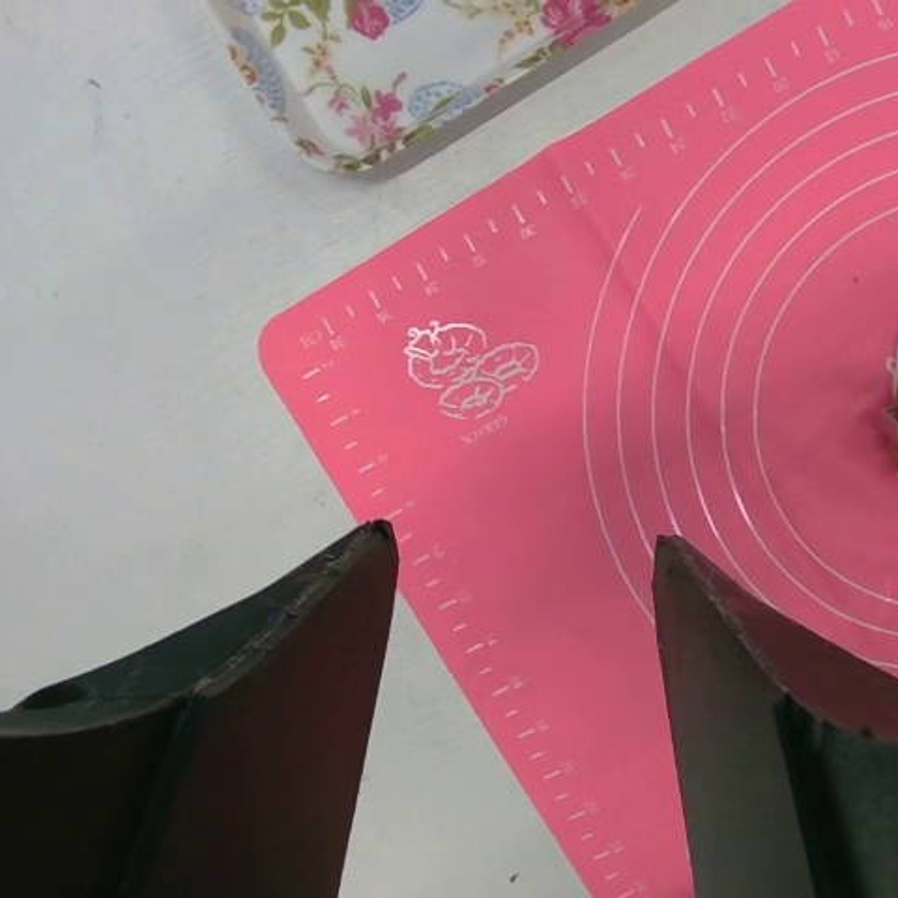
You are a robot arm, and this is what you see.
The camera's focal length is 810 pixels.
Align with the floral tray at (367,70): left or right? left
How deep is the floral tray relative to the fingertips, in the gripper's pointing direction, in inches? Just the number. 7.5
